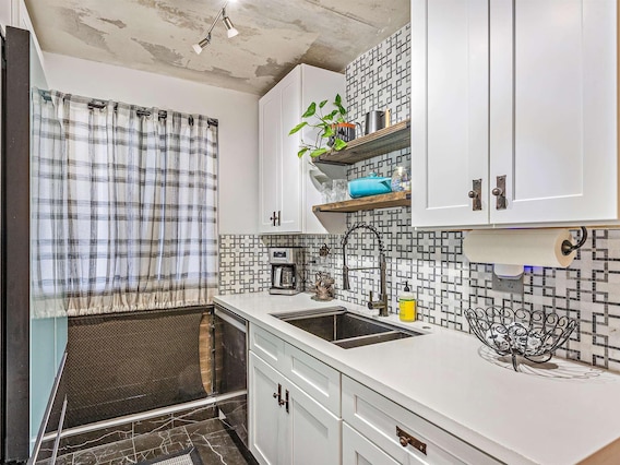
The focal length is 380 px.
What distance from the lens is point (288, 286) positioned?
287cm

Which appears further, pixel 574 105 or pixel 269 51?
pixel 269 51

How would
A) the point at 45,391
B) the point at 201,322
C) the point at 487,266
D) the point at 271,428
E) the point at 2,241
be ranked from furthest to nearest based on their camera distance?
the point at 201,322
the point at 271,428
the point at 487,266
the point at 45,391
the point at 2,241

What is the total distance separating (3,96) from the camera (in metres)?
0.89

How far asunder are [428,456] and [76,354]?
2295 millimetres

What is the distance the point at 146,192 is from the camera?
2.60 m

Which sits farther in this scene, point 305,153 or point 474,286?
point 305,153

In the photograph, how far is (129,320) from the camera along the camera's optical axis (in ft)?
8.39

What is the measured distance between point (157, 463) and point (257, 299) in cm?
110

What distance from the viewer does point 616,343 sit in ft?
3.77

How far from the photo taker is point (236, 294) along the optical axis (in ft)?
9.55

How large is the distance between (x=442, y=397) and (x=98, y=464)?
7.29 feet

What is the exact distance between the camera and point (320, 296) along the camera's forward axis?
251 centimetres

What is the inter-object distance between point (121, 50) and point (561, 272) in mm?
2654

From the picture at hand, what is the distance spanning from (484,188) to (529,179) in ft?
0.49

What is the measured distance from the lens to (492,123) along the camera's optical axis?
45.5 inches

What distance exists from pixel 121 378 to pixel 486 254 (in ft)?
7.83

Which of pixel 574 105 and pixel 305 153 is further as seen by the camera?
pixel 305 153

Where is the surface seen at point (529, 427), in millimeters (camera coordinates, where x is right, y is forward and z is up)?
(500, 837, -442)

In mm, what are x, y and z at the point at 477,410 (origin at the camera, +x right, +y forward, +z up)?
(415, 917, -441)

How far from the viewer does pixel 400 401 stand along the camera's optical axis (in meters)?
1.03

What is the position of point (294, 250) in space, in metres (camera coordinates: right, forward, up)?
(-0.12, 2.92, -0.14)

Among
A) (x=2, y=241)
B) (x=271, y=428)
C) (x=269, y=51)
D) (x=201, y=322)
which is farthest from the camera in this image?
(x=201, y=322)
